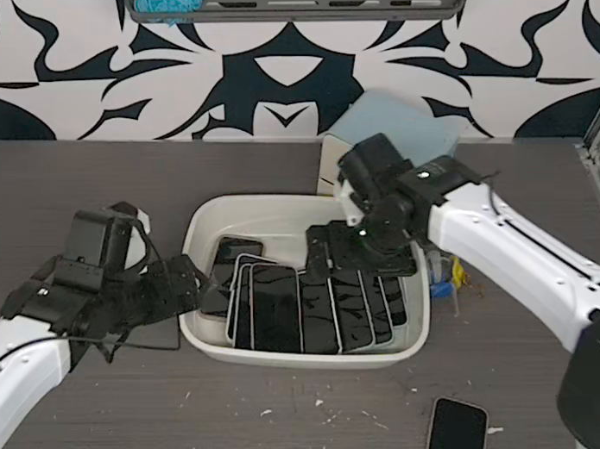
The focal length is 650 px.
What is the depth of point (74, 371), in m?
0.59
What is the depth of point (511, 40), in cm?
110.8
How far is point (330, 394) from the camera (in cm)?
92.3
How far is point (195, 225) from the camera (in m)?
1.01
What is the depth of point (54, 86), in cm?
117.6
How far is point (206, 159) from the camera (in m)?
1.25
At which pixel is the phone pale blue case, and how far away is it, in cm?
(359, 323), 95.2 cm
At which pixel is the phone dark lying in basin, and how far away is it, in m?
(216, 285), 1.009 m
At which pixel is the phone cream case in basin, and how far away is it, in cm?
(273, 329), 93.4 cm
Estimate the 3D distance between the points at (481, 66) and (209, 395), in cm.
72.0
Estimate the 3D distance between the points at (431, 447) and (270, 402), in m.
0.22
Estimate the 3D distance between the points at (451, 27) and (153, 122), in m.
0.55
